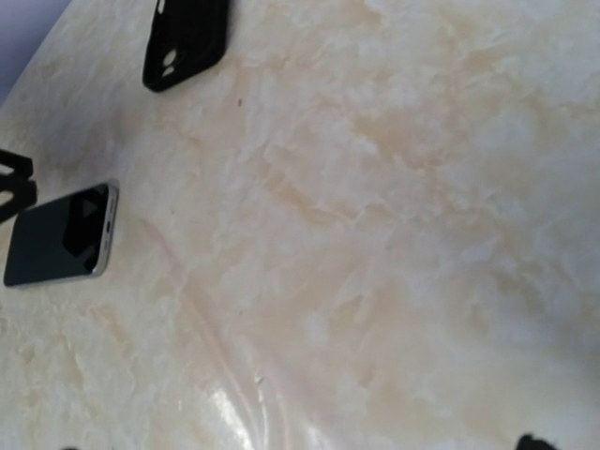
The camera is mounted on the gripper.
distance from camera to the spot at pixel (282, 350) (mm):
223
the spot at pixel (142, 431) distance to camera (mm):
255
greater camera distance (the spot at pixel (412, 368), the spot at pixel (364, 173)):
spot at pixel (364, 173)
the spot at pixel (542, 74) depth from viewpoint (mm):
194
